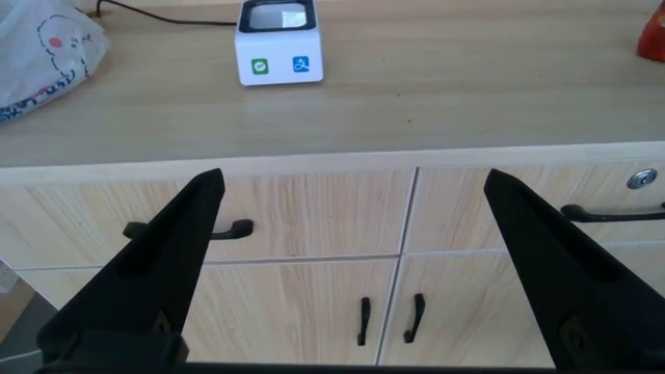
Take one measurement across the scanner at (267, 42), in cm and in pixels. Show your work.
True size ≈ 9.0 cm
Edge pixels: (234, 44), (320, 39)
Apparent size = √((320 - 234)² + (44 - 39)²) = 86 px
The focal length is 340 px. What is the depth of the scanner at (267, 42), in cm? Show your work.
Distance = focal length × true size / apparent size = 340 × 9.0 / 86 = 35.6 cm
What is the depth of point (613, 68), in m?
0.41
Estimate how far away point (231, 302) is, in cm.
44.9
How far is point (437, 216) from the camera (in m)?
0.35
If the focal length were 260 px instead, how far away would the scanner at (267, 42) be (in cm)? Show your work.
Distance = focal length × true size / apparent size = 260 × 9.0 / 86 = 27.2 cm
